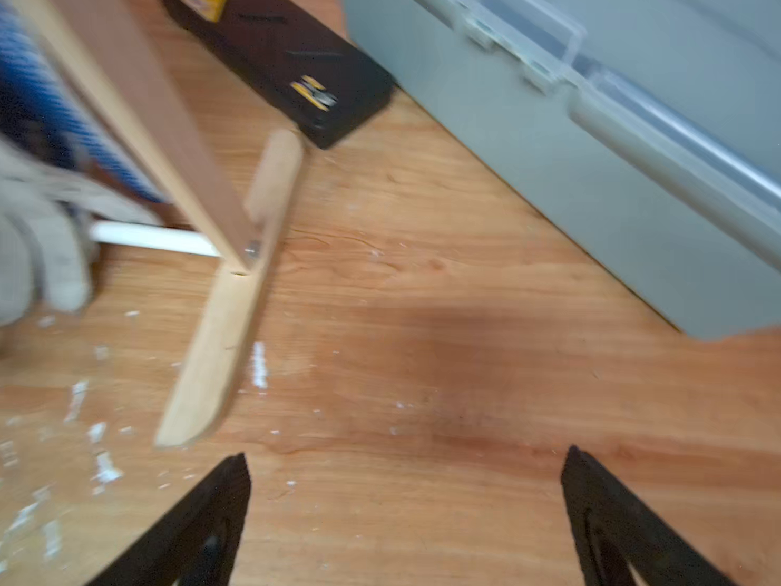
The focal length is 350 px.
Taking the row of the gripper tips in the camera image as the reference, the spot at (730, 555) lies below it.
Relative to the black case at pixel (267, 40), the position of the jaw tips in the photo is lower.
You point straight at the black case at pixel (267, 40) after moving 0.13 m to the left and 0.12 m up.
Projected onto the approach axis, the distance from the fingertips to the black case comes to 0.30 m.
